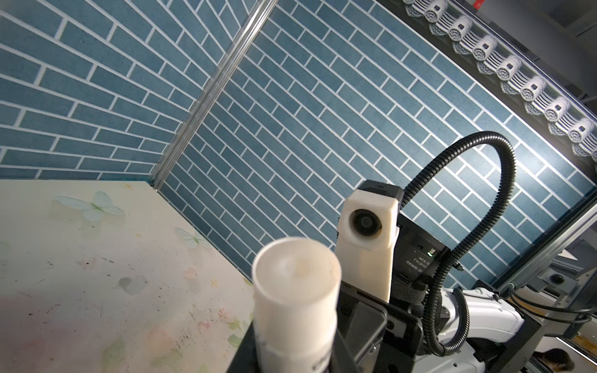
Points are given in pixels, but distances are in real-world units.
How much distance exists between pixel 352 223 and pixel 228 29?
2.286 ft

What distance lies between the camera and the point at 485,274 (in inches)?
24.16

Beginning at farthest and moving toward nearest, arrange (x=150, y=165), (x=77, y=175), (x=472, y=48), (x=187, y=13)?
(x=150, y=165) → (x=472, y=48) → (x=77, y=175) → (x=187, y=13)

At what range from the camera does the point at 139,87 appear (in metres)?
0.502

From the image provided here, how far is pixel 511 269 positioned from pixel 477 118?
0.411 metres

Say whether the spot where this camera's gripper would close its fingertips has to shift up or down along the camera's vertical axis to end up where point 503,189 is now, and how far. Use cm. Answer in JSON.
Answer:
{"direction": "up", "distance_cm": 6.1}

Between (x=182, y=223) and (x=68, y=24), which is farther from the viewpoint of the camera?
(x=182, y=223)

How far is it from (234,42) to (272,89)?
169mm

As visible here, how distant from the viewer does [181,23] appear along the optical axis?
0.484 metres

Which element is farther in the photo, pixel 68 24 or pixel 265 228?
pixel 265 228

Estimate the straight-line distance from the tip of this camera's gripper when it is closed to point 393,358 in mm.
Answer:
116

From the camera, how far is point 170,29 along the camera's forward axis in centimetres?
47.3

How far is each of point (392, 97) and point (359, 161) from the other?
0.194m

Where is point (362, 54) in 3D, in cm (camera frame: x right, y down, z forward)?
(21.1, -40.9, 61.2)

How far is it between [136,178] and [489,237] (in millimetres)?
1100

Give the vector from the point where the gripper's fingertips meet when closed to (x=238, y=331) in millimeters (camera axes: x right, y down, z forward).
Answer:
(-119, 227, 394)

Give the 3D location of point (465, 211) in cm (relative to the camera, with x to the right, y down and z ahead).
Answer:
(50.8, 2.1, 60.5)

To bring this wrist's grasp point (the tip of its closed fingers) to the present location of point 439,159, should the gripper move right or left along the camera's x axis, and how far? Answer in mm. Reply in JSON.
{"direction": "right", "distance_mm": 102}

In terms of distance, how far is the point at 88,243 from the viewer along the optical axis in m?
0.405

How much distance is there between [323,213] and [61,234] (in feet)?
1.969

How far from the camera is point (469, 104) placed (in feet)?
1.898

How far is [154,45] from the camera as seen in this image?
1.535 feet

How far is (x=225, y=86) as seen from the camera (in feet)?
2.258

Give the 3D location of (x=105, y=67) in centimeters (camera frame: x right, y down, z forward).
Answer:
(-37.3, -25.9, 42.2)

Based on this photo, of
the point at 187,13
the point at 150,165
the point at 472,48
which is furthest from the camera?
the point at 150,165

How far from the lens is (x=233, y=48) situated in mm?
648
